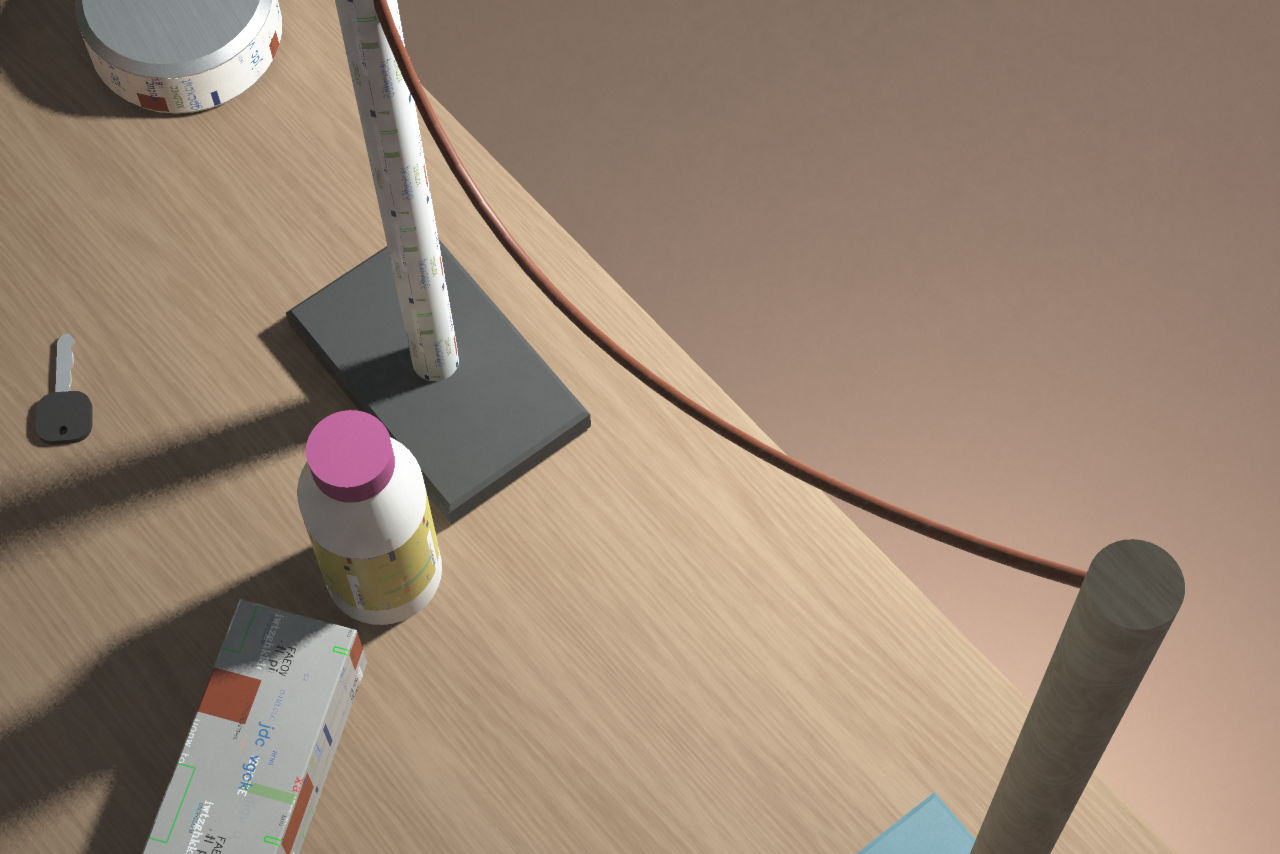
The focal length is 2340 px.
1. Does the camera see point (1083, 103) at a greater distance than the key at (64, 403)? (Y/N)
Y
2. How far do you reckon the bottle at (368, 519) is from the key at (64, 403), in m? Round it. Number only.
0.18
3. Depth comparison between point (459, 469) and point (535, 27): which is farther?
point (535, 27)
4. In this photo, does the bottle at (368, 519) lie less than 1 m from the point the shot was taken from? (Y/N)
Y
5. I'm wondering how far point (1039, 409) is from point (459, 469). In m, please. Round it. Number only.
0.80
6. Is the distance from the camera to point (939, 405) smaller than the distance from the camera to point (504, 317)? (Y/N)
N
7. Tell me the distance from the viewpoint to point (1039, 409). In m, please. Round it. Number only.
1.64
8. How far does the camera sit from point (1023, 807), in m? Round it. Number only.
0.62
